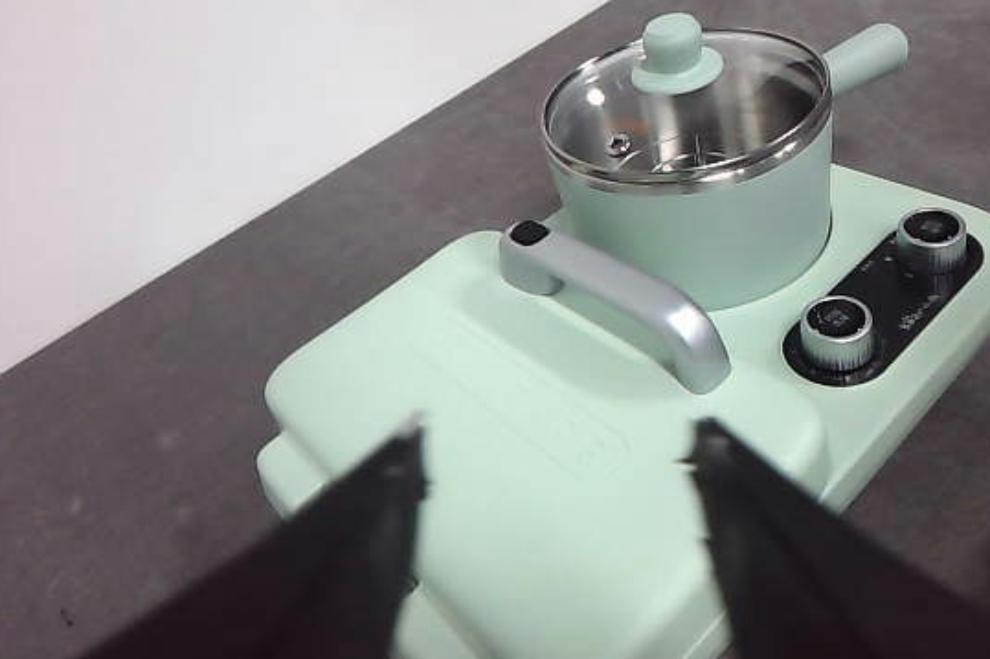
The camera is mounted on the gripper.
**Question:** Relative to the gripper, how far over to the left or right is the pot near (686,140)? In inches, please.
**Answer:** Right: 2.7 in

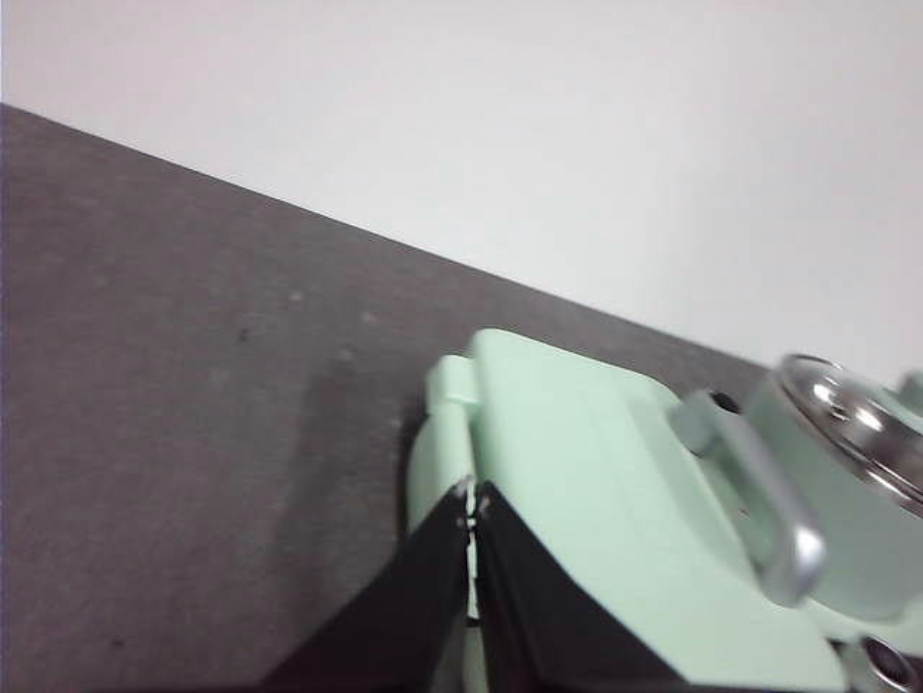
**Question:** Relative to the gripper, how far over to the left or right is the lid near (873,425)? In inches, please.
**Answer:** Right: 9.7 in

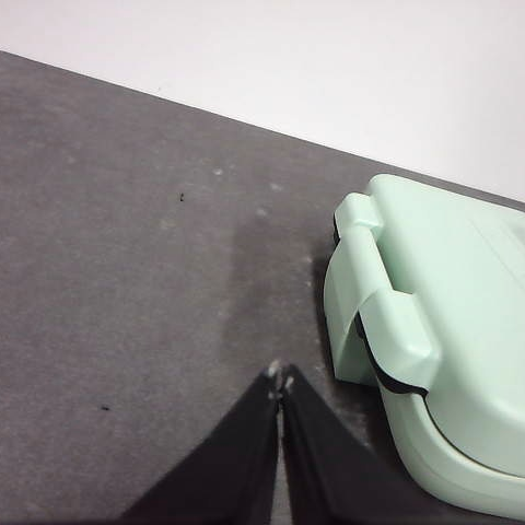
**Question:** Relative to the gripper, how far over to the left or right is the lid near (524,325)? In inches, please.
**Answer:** Right: 4.9 in

